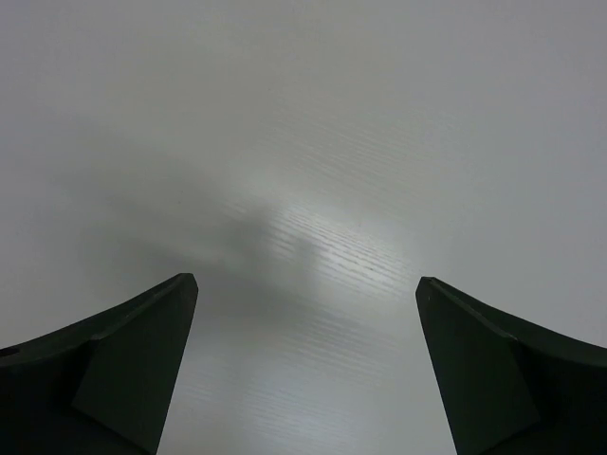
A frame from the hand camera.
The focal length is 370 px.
How far back from the lens is pixel <290, 372> (mm)? Leave out the unit.
277
How far from the camera would you say pixel <284, 13> is (mm)? Leave out the unit.
274
Estimate depth: pixel <232, 337>. Give it in mm. Leave out the unit.
271
From the camera, how far is pixel <536, 253> (mm)? Leave out the unit.
305
